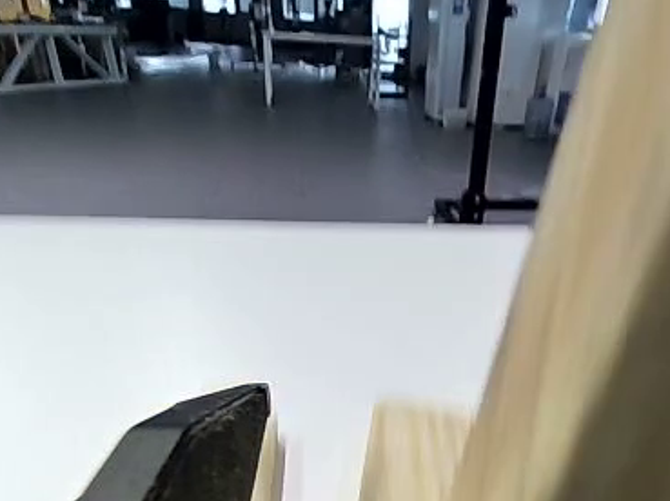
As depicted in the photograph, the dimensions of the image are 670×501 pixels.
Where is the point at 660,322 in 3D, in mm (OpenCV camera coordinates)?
(26, 5, 41)

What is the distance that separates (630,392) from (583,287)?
0.033ft

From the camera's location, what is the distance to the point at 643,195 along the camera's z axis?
0.143ft

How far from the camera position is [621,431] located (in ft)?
0.140

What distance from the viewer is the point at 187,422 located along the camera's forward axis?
0.073m

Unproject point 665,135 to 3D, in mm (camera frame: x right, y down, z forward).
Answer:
(26, -9, 43)

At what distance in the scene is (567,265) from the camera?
2.01 inches

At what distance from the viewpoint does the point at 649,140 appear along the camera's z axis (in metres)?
0.045

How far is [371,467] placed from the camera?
0.174m

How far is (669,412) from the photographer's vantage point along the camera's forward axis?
41 mm

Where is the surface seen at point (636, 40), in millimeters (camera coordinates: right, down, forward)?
(28, -19, 52)

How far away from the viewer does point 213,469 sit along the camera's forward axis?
0.240ft

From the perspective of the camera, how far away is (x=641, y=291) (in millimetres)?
41
